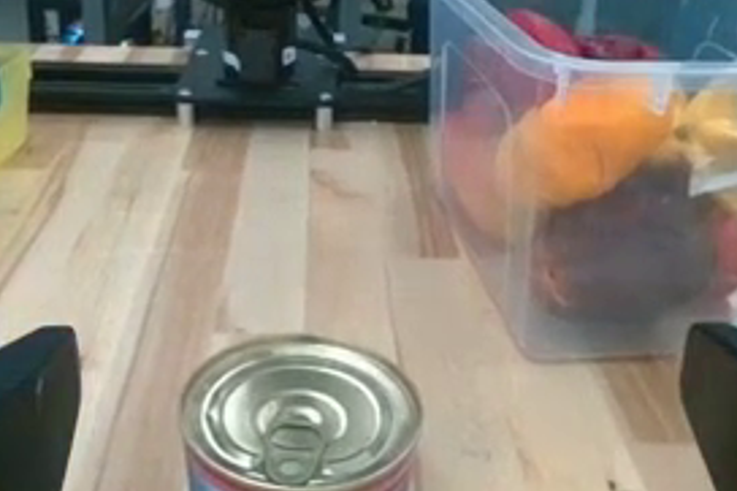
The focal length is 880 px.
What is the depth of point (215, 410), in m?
0.31
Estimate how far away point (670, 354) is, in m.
0.42
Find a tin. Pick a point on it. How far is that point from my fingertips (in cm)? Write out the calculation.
Where the fingertips would meet: at (399, 349), depth ≈ 11.0 cm
Tin: at (304, 451), depth ≈ 29.8 cm
Forward = object depth - fingertip depth = 29.8 - 11.0 = 18.8 cm
Right of the fingertips ≈ -1.4 cm
Down from the fingertips ≈ 6.8 cm
Total distance = √(forward² + right² + down²) = √(18.8² + (-1.4)² + 6.8²) = 20.0 cm
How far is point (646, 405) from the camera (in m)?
0.39
